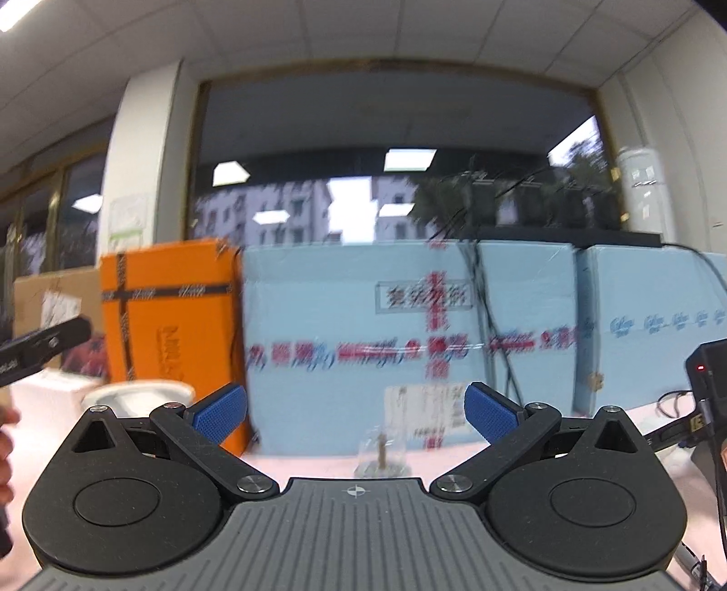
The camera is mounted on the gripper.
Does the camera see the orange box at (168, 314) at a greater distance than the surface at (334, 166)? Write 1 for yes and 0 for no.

0

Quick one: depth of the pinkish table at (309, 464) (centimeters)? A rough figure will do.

40cm

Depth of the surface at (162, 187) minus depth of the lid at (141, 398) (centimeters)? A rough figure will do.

159cm

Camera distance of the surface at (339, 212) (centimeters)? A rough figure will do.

364cm

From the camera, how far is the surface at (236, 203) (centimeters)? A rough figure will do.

356cm

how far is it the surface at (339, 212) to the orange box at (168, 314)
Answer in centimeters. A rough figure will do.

340cm

